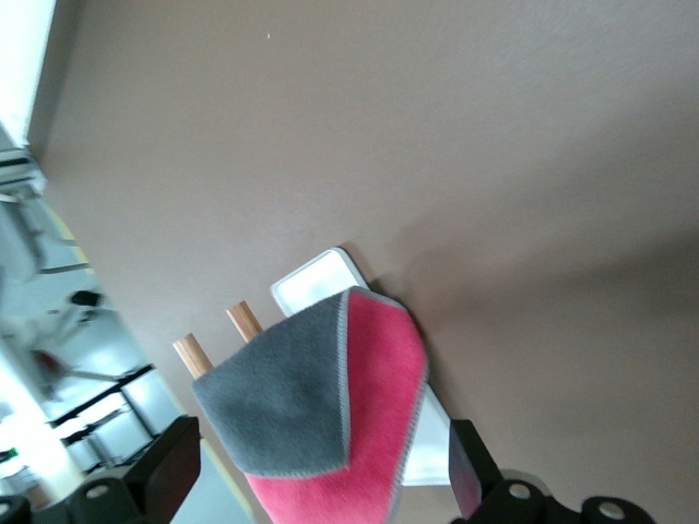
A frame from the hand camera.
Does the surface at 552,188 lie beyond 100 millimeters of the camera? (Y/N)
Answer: Y
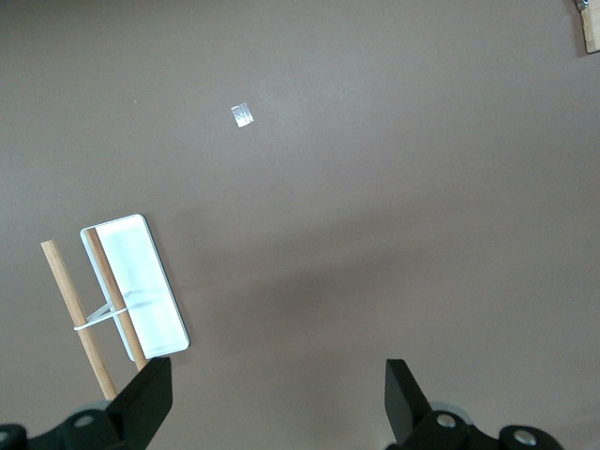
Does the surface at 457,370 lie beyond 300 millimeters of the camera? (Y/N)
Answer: Y
